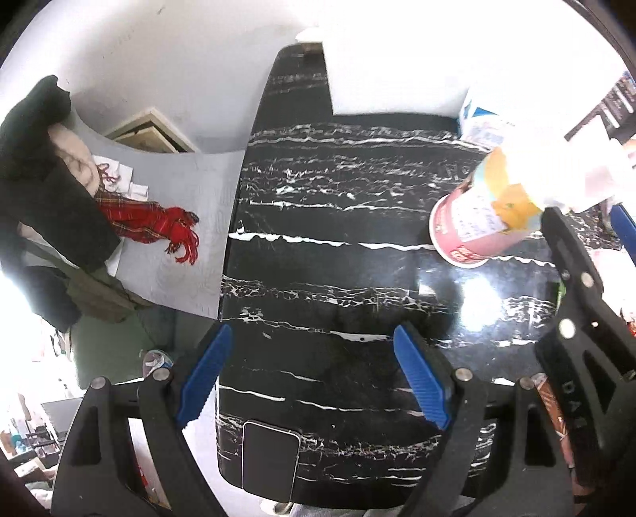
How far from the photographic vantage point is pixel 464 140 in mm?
258

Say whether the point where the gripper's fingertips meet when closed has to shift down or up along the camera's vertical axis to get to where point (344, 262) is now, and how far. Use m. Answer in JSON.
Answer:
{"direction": "up", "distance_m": 0.026}

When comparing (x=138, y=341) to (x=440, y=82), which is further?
(x=138, y=341)

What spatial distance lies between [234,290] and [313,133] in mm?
224

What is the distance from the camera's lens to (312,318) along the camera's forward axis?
25.6 centimetres

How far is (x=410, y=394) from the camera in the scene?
0.726ft

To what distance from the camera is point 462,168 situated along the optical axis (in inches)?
9.97

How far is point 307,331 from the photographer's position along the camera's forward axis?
254 millimetres

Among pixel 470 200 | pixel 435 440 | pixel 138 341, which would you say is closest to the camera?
pixel 470 200

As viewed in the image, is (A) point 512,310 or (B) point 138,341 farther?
(B) point 138,341

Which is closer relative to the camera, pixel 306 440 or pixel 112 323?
pixel 306 440

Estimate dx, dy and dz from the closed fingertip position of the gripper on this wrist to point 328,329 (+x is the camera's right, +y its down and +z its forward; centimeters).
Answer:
(1.5, 4.4, 12.0)

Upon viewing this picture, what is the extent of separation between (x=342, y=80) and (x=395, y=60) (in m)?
0.071

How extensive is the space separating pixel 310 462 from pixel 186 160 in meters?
0.827

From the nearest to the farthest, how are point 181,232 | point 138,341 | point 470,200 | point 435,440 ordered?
point 470,200, point 435,440, point 181,232, point 138,341

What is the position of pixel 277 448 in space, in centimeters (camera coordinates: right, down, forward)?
(-4.4, 23.6, 22.6)

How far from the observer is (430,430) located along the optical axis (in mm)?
206

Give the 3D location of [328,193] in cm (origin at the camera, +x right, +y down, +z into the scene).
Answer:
(1.7, -7.1, 27.7)

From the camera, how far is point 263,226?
0.284 meters

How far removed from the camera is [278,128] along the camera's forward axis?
0.308 m

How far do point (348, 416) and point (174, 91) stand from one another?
0.785 metres

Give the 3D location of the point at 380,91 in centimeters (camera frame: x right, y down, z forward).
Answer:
(8.3, -20.3, 24.8)

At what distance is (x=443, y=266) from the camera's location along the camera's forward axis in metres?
0.240

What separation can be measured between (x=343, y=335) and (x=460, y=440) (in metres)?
0.208

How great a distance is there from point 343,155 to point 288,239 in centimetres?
12.3

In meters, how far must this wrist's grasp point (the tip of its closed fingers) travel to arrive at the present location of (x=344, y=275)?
0.132

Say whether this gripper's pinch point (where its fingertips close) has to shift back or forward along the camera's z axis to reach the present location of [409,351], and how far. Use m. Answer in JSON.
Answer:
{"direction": "back", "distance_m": 0.036}
